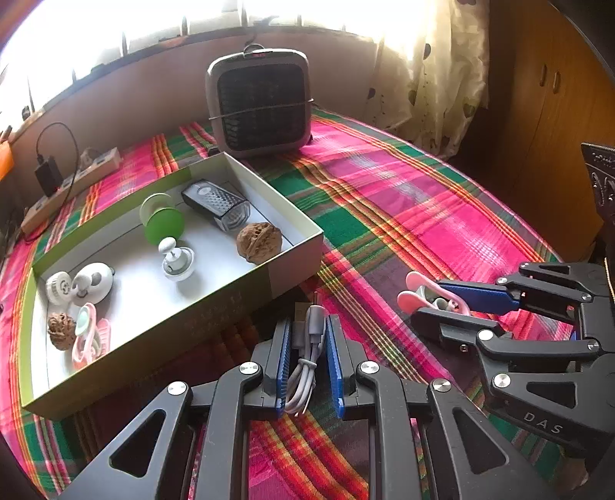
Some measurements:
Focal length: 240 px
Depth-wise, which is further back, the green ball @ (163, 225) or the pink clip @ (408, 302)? The green ball.
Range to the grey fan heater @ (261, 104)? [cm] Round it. Approx. 21 cm.
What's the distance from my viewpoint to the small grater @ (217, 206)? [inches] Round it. Approx. 6 in.
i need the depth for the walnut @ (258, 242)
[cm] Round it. Approx. 14 cm.
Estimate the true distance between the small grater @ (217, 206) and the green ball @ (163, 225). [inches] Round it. Approx. 2 in.
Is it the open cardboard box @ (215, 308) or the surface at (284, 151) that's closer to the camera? The open cardboard box @ (215, 308).
